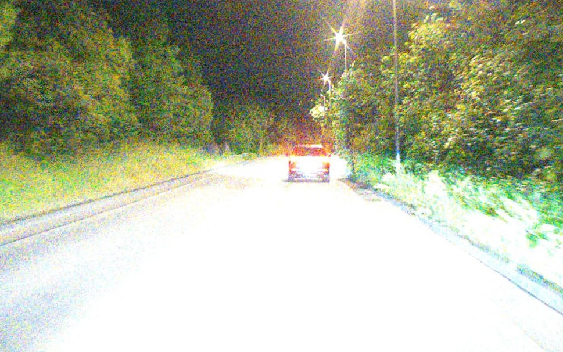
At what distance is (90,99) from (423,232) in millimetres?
12309

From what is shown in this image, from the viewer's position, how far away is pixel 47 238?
15514mm

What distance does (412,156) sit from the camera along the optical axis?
24686 millimetres

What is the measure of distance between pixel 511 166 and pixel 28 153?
13032mm

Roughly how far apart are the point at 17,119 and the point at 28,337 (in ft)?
59.6

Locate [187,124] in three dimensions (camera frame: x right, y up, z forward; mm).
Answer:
(-5602, 2953, 56416)

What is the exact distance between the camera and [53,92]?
24893 mm

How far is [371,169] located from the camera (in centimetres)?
3428

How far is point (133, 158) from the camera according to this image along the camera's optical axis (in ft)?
117

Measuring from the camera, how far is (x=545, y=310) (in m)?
8.86

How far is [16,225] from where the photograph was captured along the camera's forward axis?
672 inches

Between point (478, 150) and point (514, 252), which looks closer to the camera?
point (514, 252)

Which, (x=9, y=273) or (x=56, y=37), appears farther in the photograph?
(x=56, y=37)

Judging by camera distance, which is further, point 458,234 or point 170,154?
point 170,154

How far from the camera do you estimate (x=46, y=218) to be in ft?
62.3

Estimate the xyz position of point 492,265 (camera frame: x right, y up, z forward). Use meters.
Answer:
(2.74, -1.11, 12.08)

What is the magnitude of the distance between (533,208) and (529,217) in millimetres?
917

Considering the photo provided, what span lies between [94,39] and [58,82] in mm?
4499

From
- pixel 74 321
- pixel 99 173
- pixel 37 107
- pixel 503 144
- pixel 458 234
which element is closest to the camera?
pixel 74 321

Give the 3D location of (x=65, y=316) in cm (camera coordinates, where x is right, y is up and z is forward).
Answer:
(-192, -119, 851)

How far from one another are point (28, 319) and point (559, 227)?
519cm

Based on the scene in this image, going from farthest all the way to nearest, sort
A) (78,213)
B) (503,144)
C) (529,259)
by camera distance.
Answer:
(78,213)
(503,144)
(529,259)

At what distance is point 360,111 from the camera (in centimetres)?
3874
